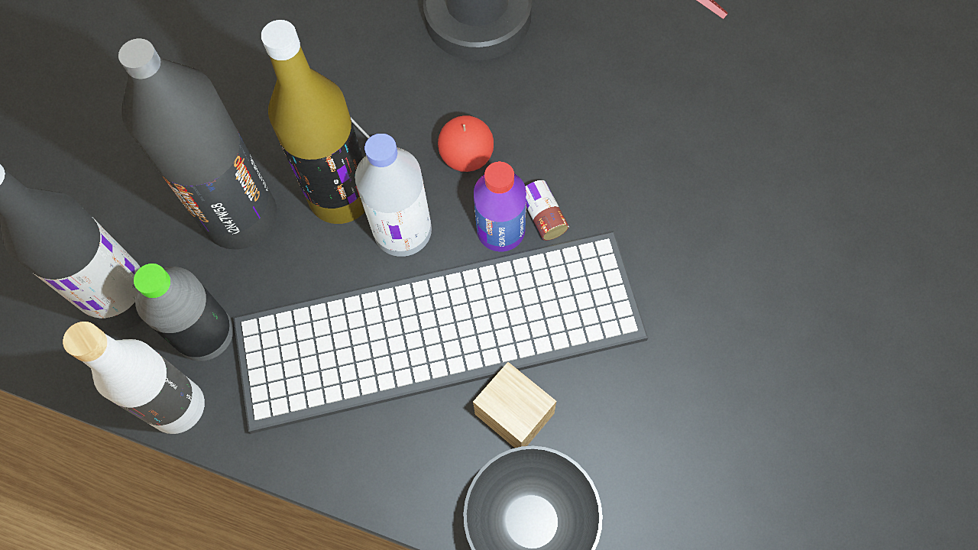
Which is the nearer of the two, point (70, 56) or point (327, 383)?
point (327, 383)

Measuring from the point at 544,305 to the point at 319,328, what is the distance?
0.245 meters

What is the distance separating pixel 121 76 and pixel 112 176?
0.142 meters

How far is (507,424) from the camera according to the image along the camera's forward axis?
896 millimetres

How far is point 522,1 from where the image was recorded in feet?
3.656

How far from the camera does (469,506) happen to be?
87.5 centimetres

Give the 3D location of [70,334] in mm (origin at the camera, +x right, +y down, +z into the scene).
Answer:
(-350, 50, 754)

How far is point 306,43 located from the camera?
114.1cm

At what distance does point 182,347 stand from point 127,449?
74.6 centimetres

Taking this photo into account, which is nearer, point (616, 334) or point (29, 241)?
point (29, 241)

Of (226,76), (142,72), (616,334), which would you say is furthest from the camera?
(226,76)

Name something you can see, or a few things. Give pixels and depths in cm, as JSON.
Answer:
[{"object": "keyboard", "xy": [435, 331], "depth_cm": 97.3}, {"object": "block", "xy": [514, 406], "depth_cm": 90.2}]

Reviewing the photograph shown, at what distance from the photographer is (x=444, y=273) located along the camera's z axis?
1002 mm

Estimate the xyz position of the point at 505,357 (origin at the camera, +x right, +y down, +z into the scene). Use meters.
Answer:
(0.017, 0.088, 0.960)

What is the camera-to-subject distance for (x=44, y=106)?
111.5 cm

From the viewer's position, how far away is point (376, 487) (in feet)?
3.046

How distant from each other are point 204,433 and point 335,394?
146mm

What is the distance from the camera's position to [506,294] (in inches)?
39.00
